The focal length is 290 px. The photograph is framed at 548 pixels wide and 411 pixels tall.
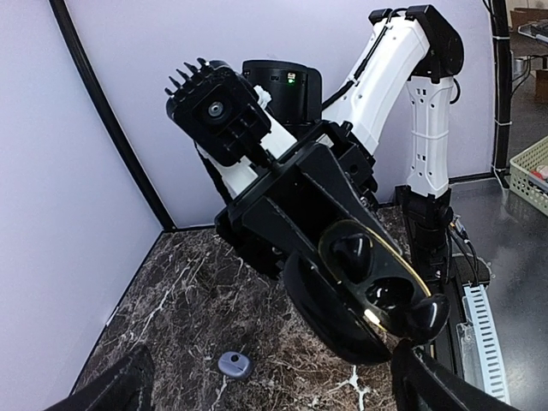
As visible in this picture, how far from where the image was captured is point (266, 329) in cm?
51.1

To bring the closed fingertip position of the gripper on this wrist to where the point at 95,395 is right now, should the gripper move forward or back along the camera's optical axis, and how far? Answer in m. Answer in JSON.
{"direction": "back", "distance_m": 0.035}

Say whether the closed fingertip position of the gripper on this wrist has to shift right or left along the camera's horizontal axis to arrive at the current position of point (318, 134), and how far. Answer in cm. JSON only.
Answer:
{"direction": "right", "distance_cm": 3.0}

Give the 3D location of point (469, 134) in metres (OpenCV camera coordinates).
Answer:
(0.495, -0.175, 0.584)

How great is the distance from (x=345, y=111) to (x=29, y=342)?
733mm

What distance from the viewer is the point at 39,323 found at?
48.2cm

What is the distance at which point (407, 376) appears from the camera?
78 millimetres

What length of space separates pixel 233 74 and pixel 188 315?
1.893 feet

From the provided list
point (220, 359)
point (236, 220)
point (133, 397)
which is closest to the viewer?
point (133, 397)

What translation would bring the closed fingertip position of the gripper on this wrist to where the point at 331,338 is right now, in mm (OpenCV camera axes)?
(18, -13, -8)

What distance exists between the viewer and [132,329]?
0.60 meters

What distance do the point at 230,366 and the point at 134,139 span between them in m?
0.68

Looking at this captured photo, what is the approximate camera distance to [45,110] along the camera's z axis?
0.56m

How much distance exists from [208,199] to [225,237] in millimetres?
720

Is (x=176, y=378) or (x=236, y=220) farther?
(x=176, y=378)

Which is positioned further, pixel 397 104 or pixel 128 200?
pixel 128 200

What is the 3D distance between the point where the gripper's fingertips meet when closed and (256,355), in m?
0.43

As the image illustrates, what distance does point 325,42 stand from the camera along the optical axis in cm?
54.1

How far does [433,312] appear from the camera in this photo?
7.4cm

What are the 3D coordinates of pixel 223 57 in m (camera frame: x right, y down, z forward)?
(-0.100, -0.339, 0.608)

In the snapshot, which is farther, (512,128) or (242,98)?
(512,128)

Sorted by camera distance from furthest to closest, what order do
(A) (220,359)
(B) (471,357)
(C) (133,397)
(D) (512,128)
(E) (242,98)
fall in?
1. (D) (512,128)
2. (A) (220,359)
3. (B) (471,357)
4. (E) (242,98)
5. (C) (133,397)

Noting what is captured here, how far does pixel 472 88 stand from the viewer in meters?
0.52

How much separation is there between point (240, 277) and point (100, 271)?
1.264ft

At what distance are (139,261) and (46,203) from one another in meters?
0.35

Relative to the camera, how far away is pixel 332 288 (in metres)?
0.10

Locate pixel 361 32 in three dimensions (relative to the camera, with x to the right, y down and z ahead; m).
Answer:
(0.195, -0.359, 0.510)
